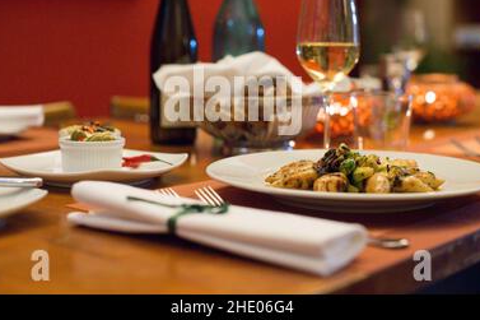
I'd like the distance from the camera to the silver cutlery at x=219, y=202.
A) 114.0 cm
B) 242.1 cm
A)
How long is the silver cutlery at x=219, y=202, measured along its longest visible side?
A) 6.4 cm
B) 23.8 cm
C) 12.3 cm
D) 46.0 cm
B)
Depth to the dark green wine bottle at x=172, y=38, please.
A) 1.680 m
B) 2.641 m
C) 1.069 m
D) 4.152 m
A)
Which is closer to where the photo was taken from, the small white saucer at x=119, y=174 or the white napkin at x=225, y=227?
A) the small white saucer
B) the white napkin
B)
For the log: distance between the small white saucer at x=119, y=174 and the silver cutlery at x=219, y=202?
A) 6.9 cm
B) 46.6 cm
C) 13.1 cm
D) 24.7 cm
C)
